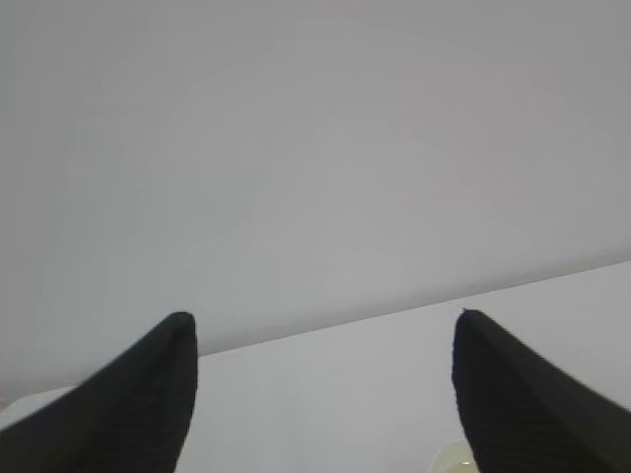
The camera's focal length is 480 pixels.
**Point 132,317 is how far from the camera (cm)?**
51 centimeters.

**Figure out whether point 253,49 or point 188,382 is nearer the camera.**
Point 188,382.

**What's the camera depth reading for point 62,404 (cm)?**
8 centimeters.

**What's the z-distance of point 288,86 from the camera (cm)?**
41 centimeters.

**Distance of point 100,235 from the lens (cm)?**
45 centimeters.

